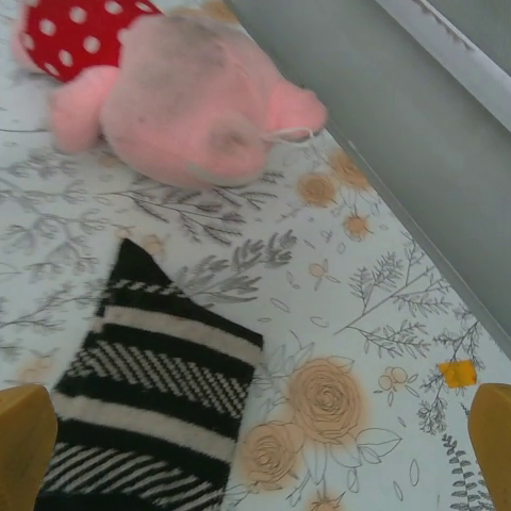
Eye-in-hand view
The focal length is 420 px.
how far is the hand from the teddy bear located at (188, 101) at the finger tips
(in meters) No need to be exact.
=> 0.16
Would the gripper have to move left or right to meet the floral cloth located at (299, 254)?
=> right
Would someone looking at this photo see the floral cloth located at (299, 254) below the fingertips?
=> no
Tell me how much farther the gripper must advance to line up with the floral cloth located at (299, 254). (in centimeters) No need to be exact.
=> 17
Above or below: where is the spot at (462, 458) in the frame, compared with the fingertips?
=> below
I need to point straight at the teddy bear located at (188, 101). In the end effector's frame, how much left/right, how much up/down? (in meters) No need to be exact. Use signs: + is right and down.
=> [-0.04, -0.05]
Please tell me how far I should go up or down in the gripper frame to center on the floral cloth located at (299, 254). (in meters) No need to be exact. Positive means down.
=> 0.05
